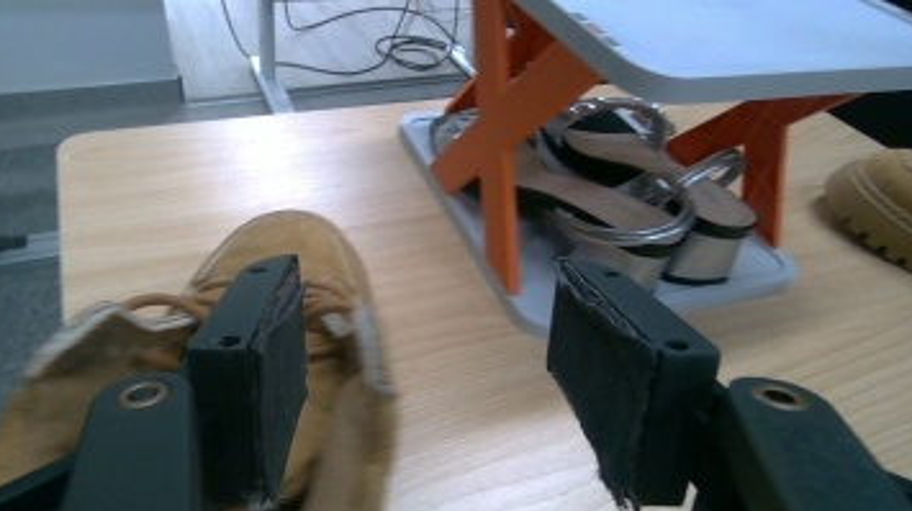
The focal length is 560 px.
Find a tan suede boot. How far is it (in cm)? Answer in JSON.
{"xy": [879, 188], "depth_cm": 46.2}
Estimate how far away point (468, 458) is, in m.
0.29
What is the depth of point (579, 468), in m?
0.29
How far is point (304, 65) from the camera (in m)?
1.89
